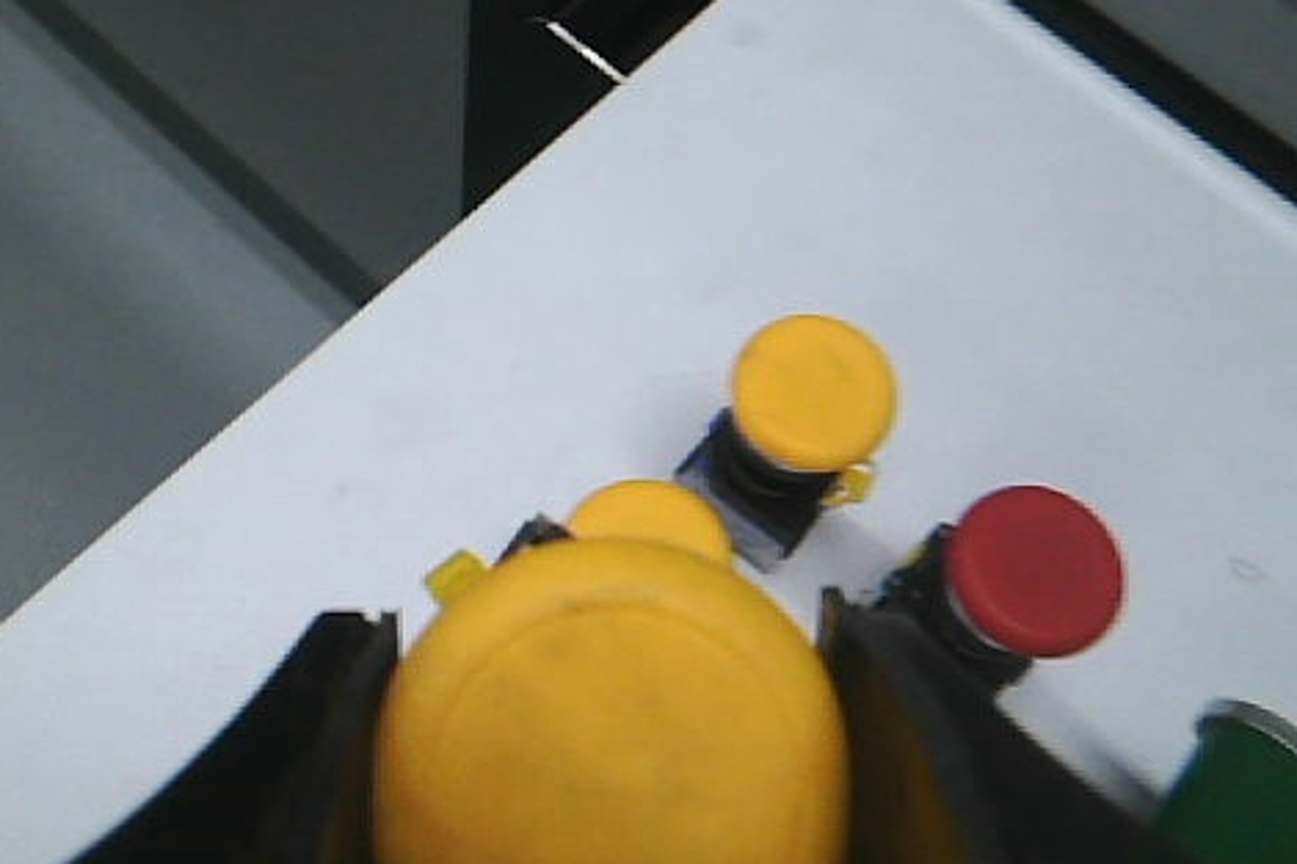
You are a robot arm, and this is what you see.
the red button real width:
3.7 centimetres
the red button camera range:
28.5 centimetres
